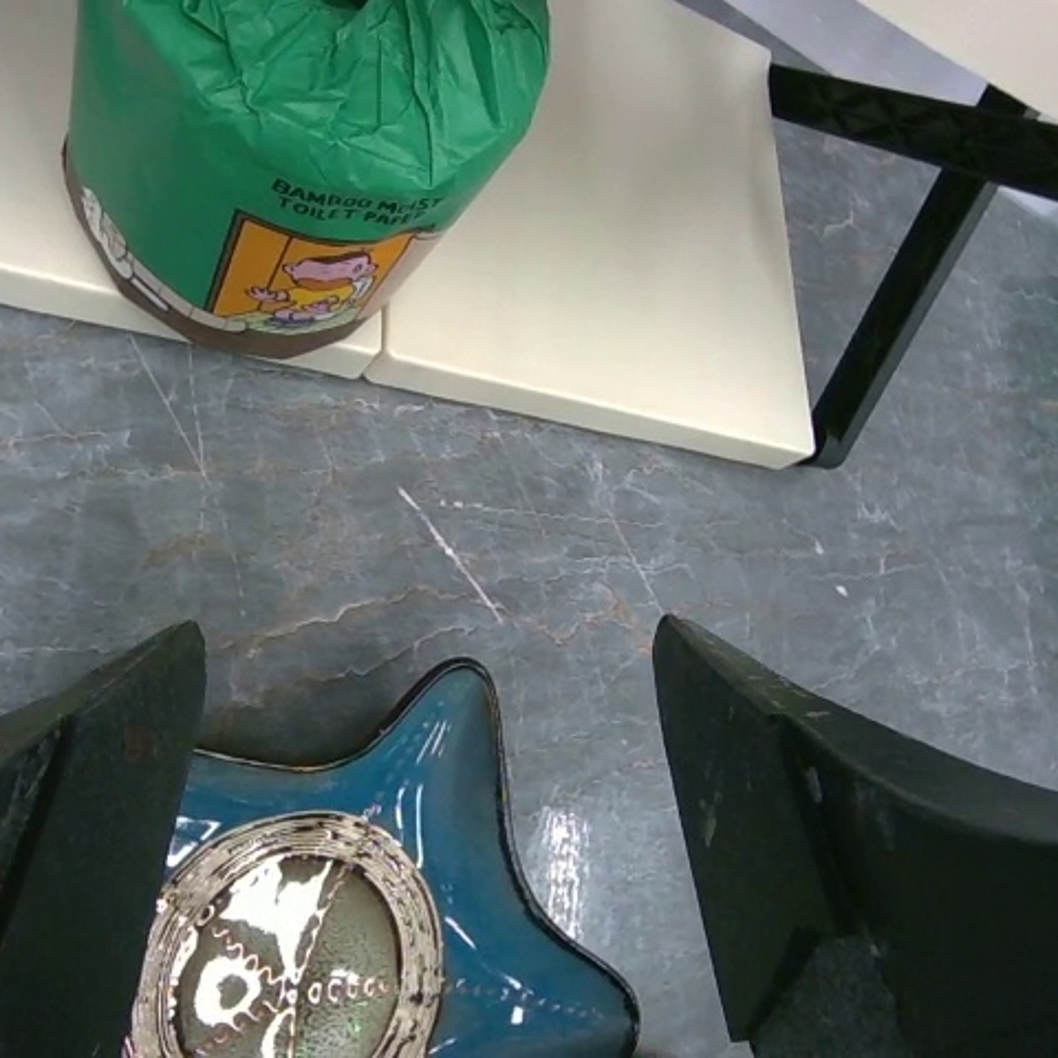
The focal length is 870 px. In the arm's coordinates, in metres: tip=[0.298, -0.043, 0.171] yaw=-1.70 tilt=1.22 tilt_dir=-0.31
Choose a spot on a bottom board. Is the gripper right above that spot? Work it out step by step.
Bottom board: at (624, 287)
Going straight down, the gripper lands at: (213, 716)
Error right in the picture ≈ 0.162 m
Error up in the picture ≈ 0.192 m
Picture right, in the arm's axes = (cos(yaw), sin(yaw)) = (cos(-1.70), sin(-1.70)) = (-0.129, -0.992)
Picture up, in the arm's axes = (-sin(yaw), cos(yaw)) = (0.992, -0.129)
Move = error right × picture right + error up × picture up = 0.162 × (-0.129, -0.992) + 0.192 × (0.992, -0.129) = (0.170, -0.185) m
Target = tip + move = (0.298, -0.043) + (0.170, -0.185) = (0.468, -0.228) m
Length of the move = √(0.170² + (-0.185)²) = 0.251 m
Lined up (within 0.02 m)? 0.251 ≥ 0.02, so no
